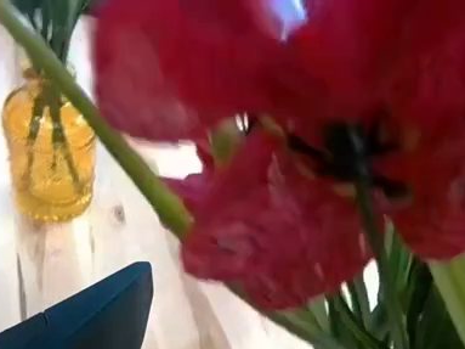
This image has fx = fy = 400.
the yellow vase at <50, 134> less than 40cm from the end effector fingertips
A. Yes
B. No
A. Yes
